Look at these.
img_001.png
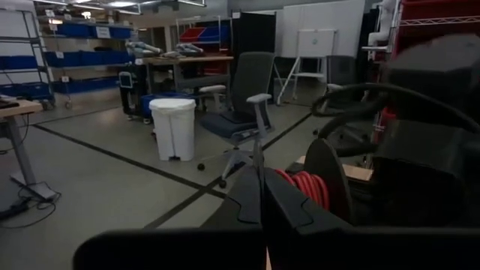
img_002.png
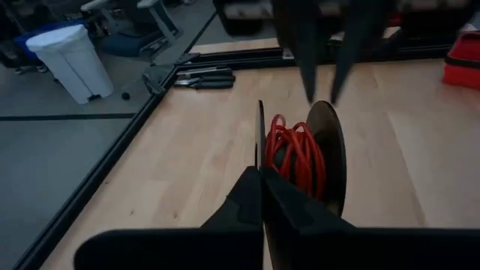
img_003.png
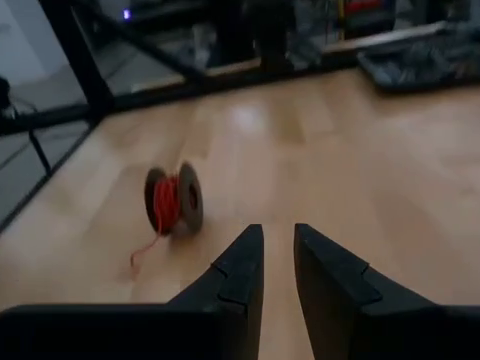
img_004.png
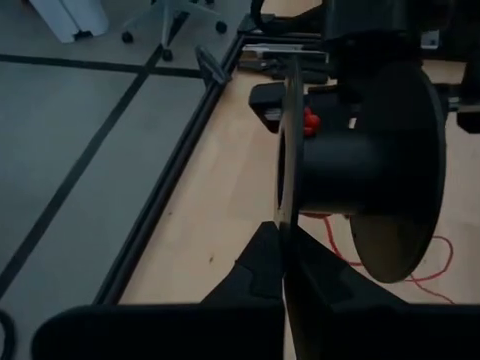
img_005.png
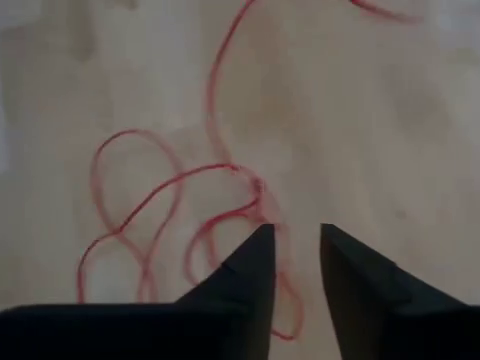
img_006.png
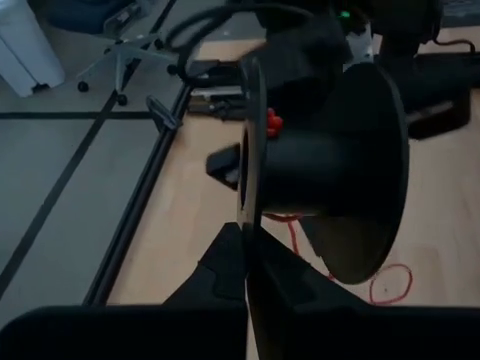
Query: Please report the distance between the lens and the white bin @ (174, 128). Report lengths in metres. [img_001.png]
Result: Roughly 2.42 m
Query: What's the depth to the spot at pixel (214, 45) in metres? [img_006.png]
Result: Roughly 0.73 m
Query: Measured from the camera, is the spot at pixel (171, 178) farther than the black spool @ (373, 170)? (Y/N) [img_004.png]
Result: Y
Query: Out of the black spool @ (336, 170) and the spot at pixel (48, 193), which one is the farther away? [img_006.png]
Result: The spot at pixel (48, 193)
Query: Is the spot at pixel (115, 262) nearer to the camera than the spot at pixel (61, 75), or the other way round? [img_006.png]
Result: The spot at pixel (115, 262)
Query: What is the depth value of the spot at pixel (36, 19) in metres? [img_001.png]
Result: Roughly 4.21 m
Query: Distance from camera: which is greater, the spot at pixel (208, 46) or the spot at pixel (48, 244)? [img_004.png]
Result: The spot at pixel (208, 46)
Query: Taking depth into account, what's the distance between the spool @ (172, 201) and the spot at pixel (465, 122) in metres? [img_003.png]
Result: Roughly 0.35 m
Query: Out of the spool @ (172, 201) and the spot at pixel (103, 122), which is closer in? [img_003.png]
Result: The spool @ (172, 201)
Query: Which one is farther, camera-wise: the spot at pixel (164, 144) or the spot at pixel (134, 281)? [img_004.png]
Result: The spot at pixel (164, 144)
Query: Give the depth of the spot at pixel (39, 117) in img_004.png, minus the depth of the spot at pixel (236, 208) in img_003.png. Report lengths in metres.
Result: 1.51 m
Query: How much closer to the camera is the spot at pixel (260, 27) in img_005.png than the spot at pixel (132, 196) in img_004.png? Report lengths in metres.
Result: 1.15 m
